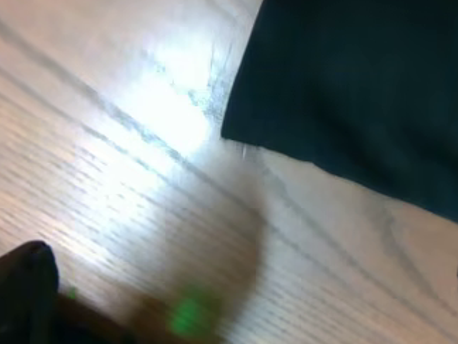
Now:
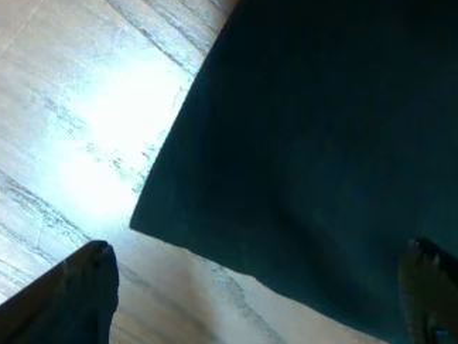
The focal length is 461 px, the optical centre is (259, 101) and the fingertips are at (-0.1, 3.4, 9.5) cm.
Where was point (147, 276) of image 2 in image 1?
[217, 178]
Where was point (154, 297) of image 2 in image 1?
[222, 194]
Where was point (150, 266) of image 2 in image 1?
[219, 171]
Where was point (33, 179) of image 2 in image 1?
[133, 107]
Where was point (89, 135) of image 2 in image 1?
[170, 73]
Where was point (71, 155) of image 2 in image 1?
[159, 88]
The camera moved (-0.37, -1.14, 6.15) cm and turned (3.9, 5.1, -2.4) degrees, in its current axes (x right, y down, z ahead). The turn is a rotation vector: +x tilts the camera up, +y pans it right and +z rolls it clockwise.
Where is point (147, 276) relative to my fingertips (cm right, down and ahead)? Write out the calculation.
Same point in image 1: (217, 178)
Lens distortion: small
Corrected for the turn = (217, 178) rotated by (-3.9, -5.1, 2.4) degrees = (170, 209)
Shift in y = 209 - 276 = -67 px
Pixels from centre = 209 - 101 = 108 px
Depth = (focal length × move down - pixels from centre × move ahead) / shift = (461 × (-1.14) - 108 × 6.15) / (-67) = (-525.54 - 664.2) / (-67) = -1189.74 / (-67) = 17.8 cm
Right of the camera = (x - centre x) × depth / focal length = (147 - 259) × 17.8 / 461 = -4.3 cm
Down from the camera = (y - centre y) × depth / focal length = (276 - 101) × 17.8 / 461 = 6.8 cm
Offset = (right, down, depth) - fingertips = (-4.3, 6.8, 17.8) - (-0.1, 3.4, 9.5) = (-4.2, 3.4, 8.3) cm
Between the fingers? no
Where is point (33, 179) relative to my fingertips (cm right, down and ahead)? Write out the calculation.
Same point in image 1: (133, 107)
Lens distortion: small
Corrected for the turn = (133, 107) rotated by (-3.9, -5.1, 2.4) degrees = (86, 133)
Shift in x = 86 - 33 = 53 px
Pixels from centre = 86 - 259 = -173 px
Depth = (focal length × move right - pixels from centre × move ahead) / shift = (461 × (-0.37) - (-173) × 6.15) / 53 = (-170.57 - (-1063.95)) / 53 = 893.38 / 53 = 16.9 cm
Right of the camera = (x - centre x) × depth / focal length = (33 - 259) × 16.9 / 461 = -8.3 cm
Down from the camera = (y - centre y) × depth / focal length = (179 - 101) × 16.9 / 461 = 2.9 cm
Offset = (right, down, depth) - fingertips = (-8.3, 2.9, 16.9) - (-0.1, 3.4, 9.5) = (-8.2, -0.5, 7.4) cm
Between the fingers? no
